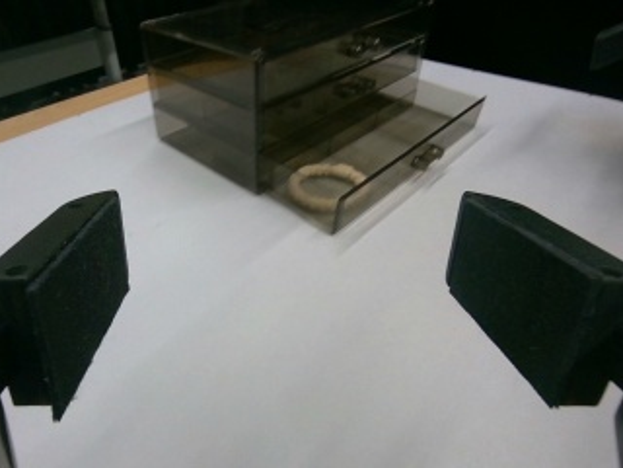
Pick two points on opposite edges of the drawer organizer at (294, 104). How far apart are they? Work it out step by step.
True span ≈ 29.4 cm
Edges: (155, 118), (478, 114)
Span in pixels = sqrt((478 - 155)^2 + (118 - 114)^2) = 323 px
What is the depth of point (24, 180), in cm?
35.5
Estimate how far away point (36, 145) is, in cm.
40.1
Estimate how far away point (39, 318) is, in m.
0.069
